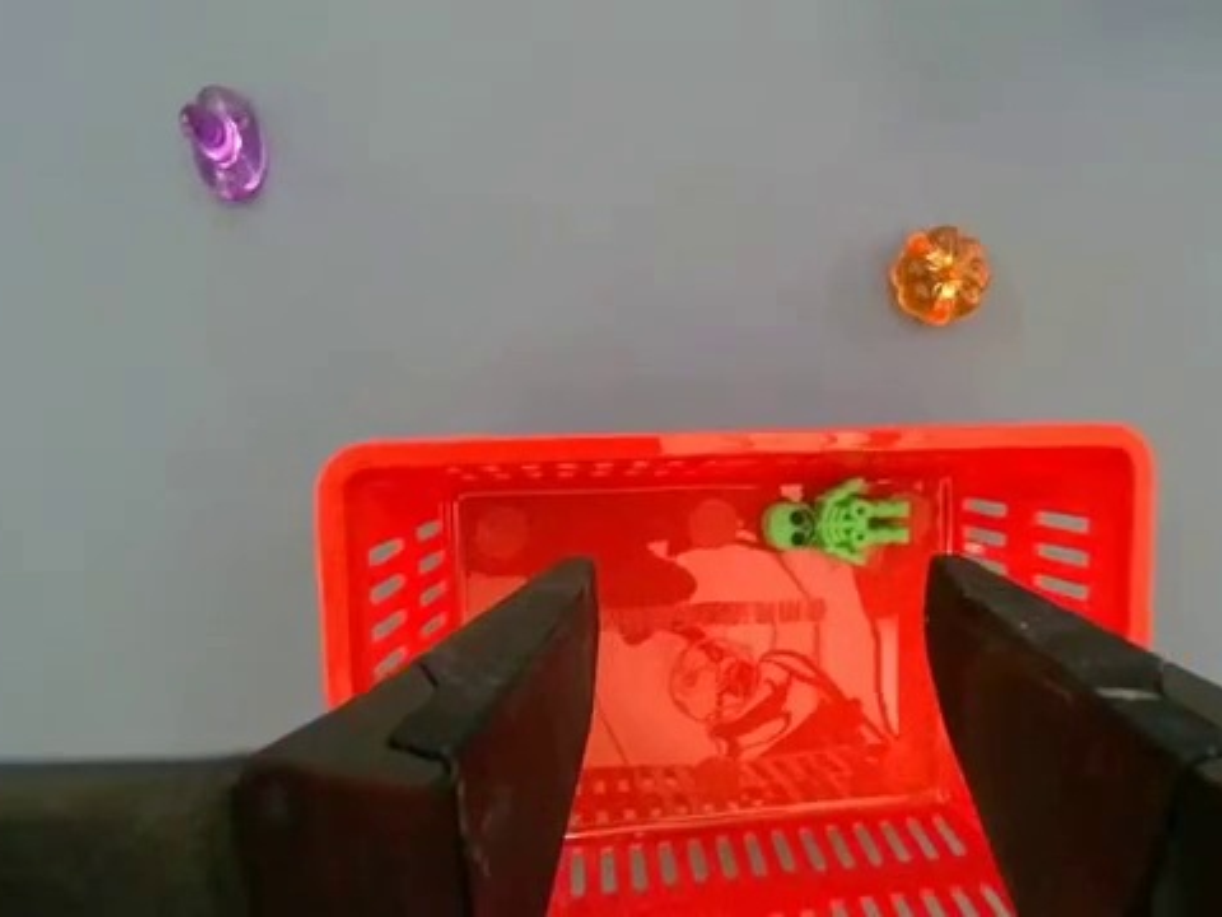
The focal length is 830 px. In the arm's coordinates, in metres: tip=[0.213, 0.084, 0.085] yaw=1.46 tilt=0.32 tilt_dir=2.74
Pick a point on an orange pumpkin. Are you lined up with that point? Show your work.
Orange pumpkin: at (943, 271)
Where the gripper would land: (702, 511)
Offset right in the image ~ 0.059 m
Offset up in the image ~ 0.059 m
Image right, in the arm's axes = (cos(yaw), sin(yaw)) = (cos(1.46), sin(1.46)) = (0.111, 0.994)
Image up, in the arm's axes = (-sin(yaw), cos(yaw)) = (-0.994, 0.111)
Move = offset right * image right + offset up * image up = 0.059 * (0.111, 0.994) + 0.059 * (-0.994, 0.111) = (-0.052, 0.065) m
New position = tip + move = (0.213, 0.084) + (-0.052, 0.065) = (0.161, 0.149) m
Distance to move = sqrt((-0.052)**2 + 0.065**2) = 0.083 m
Lined up (within 0.02 m)? 0.083 >= 0.02, so no
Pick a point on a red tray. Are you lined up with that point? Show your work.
Red tray: at (734, 625)
Where the gripper would land: (702, 511)
Offset right in the image ~ 0.008 m
Offset up in the image ~ -0.028 m
Image right, in the arm's axes = (cos(yaw), sin(yaw)) = (cos(1.46), sin(1.46)) = (0.111, 0.994)
Image up, in the arm's axes = (-sin(yaw), cos(yaw)) = (-0.994, 0.111)
Move = offset right * image right + offset up * image up = 0.008 * (0.111, 0.994) + (-0.028) * (-0.994, 0.111) = (0.029, 0.005) m
New position = tip + move = (0.213, 0.084) + (0.029, 0.005) = (0.242, 0.089) m
Distance to move = sqrt(0.029**2 + 0.005**2) = 0.029 m
Lined up (within 0.02 m)? 0.029 >= 0.02, so no
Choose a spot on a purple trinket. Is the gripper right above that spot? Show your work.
Purple trinket: at (222, 146)
Where the gripper would land: (702, 511)
Offset right in the image ~ -0.107 m
Offset up in the image ~ 0.081 m
Image right, in the arm's axes = (cos(yaw), sin(yaw)) = (cos(1.46), sin(1.46)) = (0.111, 0.994)
Image up, in the arm's axes = (-sin(yaw), cos(yaw)) = (-0.994, 0.111)
Move = offset right * image right + offset up * image up = -0.107 * (0.111, 0.994) + 0.081 * (-0.994, 0.111) = (-0.092, -0.097) m
New position = tip + move = (0.213, 0.084) + (-0.092, -0.097) = (0.121, -0.013) m
Distance to move = sqrt((-0.092)**2 + (-0.097)**2) = 0.134 m
Lined up (within 0.02 m)? 0.134 >= 0.02, so no
